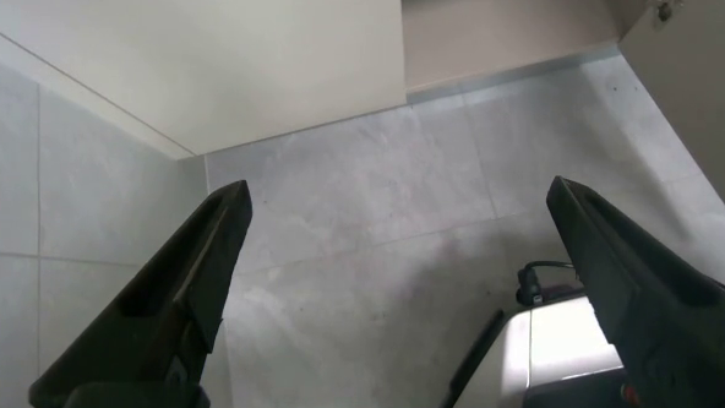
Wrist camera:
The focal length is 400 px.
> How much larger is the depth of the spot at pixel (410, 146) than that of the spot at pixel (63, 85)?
0.313 meters
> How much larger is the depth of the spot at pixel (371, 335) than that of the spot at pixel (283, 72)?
0.183 meters
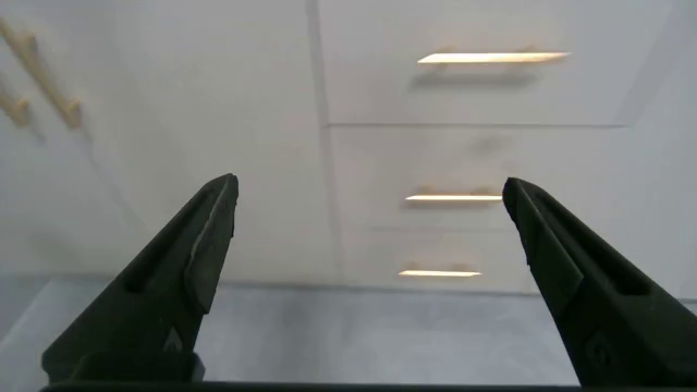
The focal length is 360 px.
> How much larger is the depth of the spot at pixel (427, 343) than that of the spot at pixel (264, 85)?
0.363 meters
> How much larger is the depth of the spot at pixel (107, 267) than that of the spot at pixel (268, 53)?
0.378 meters
